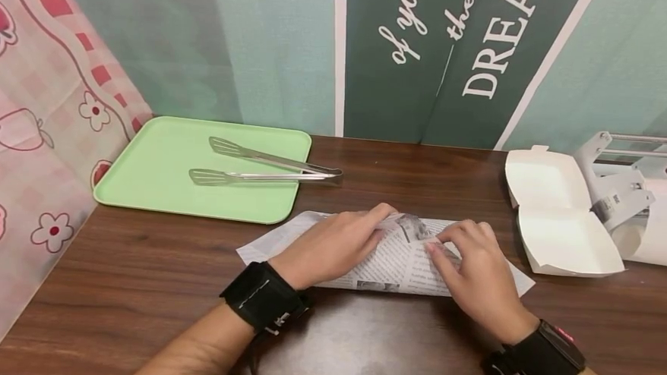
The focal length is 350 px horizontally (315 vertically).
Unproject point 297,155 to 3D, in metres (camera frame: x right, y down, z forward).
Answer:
(-0.061, -0.062, 0.608)

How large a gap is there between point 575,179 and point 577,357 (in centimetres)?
34.5

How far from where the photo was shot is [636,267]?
492 millimetres

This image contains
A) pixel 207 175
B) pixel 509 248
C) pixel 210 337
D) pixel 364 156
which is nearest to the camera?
pixel 210 337

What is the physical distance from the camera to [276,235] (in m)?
0.526

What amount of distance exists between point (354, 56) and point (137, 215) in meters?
0.425

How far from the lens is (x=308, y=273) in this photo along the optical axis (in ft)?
1.176

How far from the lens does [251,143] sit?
61.4cm

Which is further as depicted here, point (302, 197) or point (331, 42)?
point (302, 197)

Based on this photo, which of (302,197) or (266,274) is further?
(302,197)

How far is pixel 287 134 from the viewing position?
0.636m

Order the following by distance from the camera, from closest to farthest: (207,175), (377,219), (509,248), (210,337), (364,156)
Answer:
(210,337) → (377,219) → (509,248) → (207,175) → (364,156)

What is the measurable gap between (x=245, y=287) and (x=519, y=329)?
0.276m

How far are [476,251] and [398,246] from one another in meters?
0.101

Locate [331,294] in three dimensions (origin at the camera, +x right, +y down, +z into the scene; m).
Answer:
(-0.003, 0.157, 0.465)

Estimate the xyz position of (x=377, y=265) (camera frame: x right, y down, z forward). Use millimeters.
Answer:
(55, 108, 435)

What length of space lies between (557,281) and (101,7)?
0.747 metres

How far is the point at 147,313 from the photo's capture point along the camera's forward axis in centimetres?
45.5

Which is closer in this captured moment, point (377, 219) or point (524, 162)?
point (377, 219)

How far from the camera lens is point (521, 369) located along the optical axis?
33.9cm

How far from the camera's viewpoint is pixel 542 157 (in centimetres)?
57.2

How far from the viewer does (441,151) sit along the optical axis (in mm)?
664

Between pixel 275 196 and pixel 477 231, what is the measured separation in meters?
0.309
